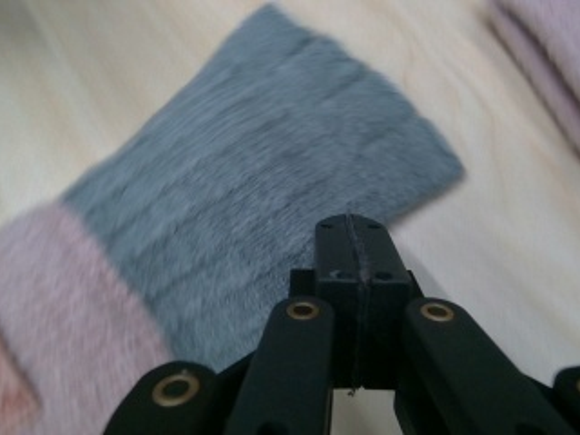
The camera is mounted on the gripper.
* **viewer distance to the spot at <312, 183>:** 0.112 m
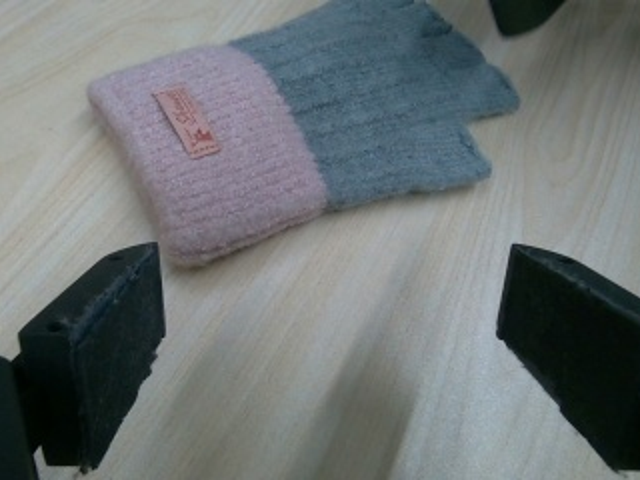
* **viewer distance to the spot at <547, 327>:** 0.083 m
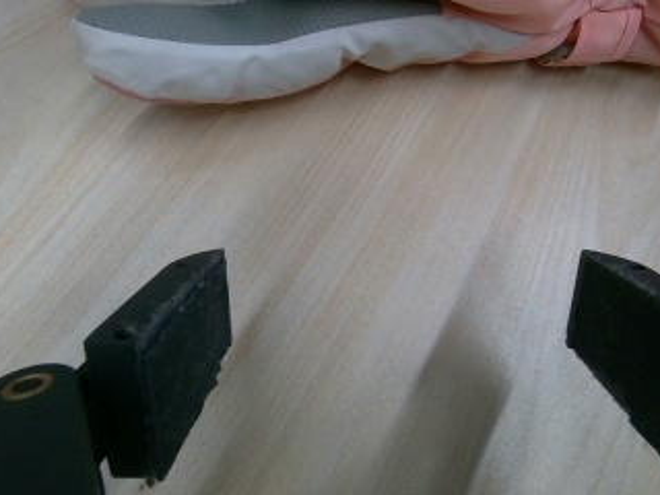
* **viewer distance to the spot at <623, 361>:** 0.073 m
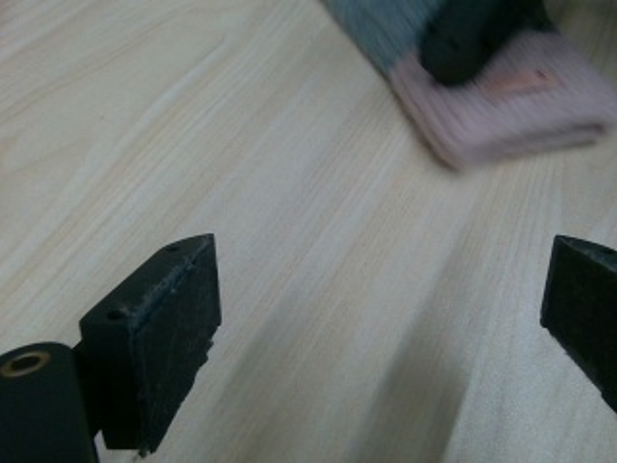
* **viewer distance to the spot at <454, 170>:** 0.152 m
